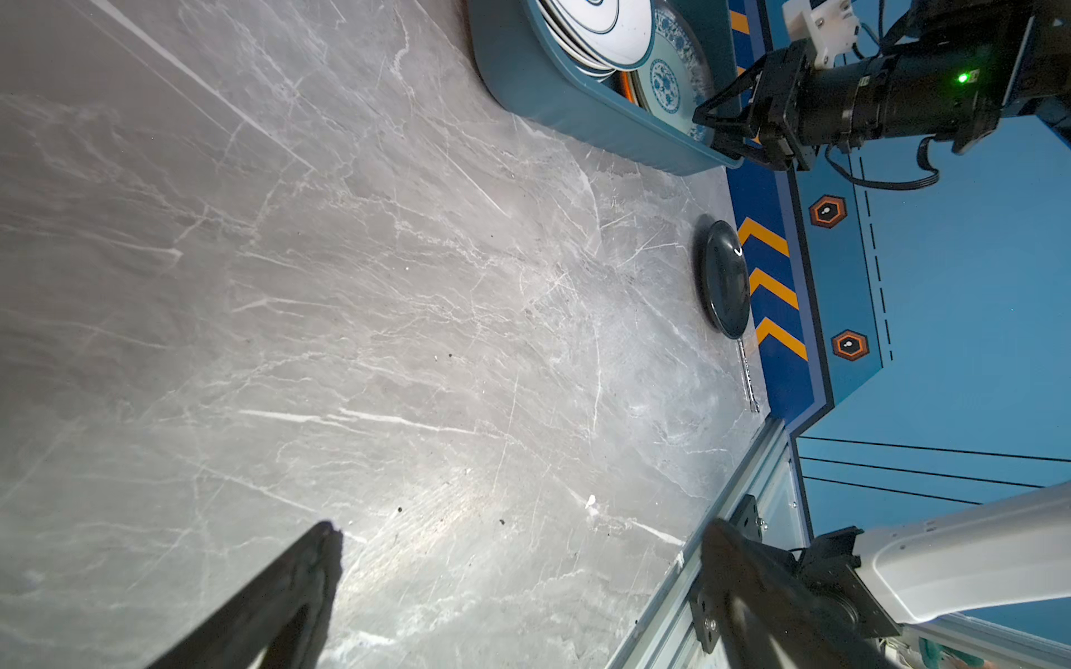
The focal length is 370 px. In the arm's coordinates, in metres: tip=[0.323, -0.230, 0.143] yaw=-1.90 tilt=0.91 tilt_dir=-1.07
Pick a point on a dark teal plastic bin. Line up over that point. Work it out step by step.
Dark teal plastic bin: pixel (540, 75)
Spot straight below the gripper: (349, 468)
Gap right in the picture ≈ 0.082 m
Gap up in the picture ≈ 0.218 m
Picture right, in the arm's axes = (cos(yaw), sin(yaw)) = (cos(-1.90), sin(-1.90)) = (-0.323, -0.946)
Picture up, in the arm's axes = (-sin(yaw), cos(yaw)) = (0.946, -0.323)
Move = gap right * picture right + gap up * picture up = 0.082 * (-0.323, -0.946) + 0.218 * (0.946, -0.323) = (0.180, -0.148) m
Goal = tip + move = (0.323, -0.230) + (0.180, -0.148) = (0.503, -0.378) m
Length of the move = sqrt(0.180^2 + (-0.148)^2) = 0.233 m
Lined up to begin with (within 0.02 m)? 0.233 >= 0.02, so no
